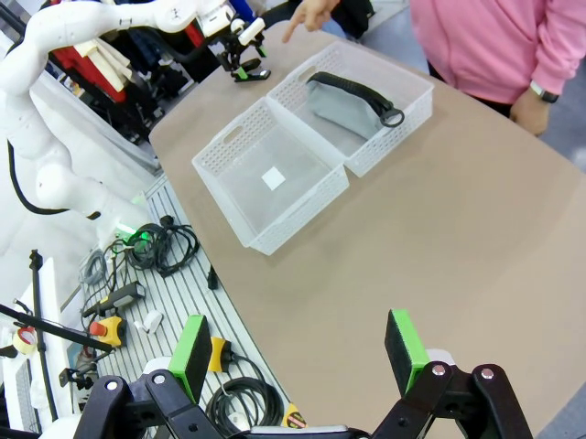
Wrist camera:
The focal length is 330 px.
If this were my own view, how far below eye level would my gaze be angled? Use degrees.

53

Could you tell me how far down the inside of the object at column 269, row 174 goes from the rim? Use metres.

0.071

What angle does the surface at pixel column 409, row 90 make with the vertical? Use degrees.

13

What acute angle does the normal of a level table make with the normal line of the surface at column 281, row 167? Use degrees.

1

